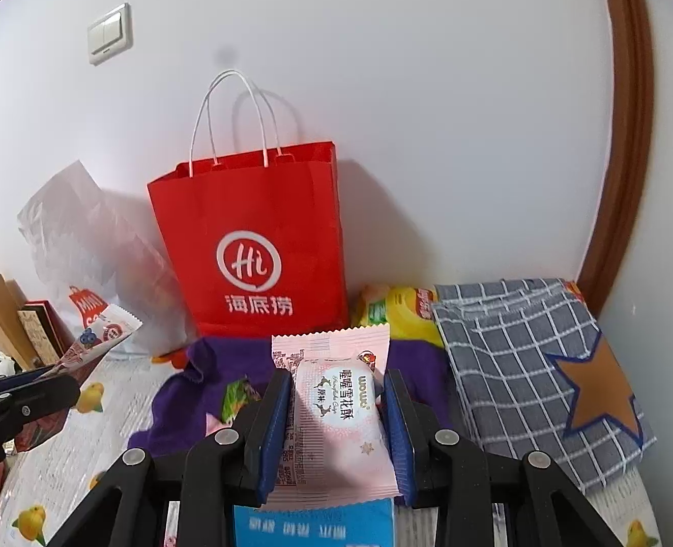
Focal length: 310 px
In this image, the depth of the pale pink pastry packet seen at (336, 410) is roughly 98 mm.
The distance of the red paper bag seen at (255, 252) from the blue box seen at (316, 537) is about 305 mm.
Comparing the blue box seen at (316, 537) and the red paper bag seen at (255, 252), the more distant object is the red paper bag.
From the camera, the grey checked cloth seen at (534, 359) is more distant than the spot at (537, 430) by 87 mm.
From the look of it, the spot at (181, 346) is 455 mm from the camera.
From where the picture was taken, the spot at (214, 93) is about 353 mm away.
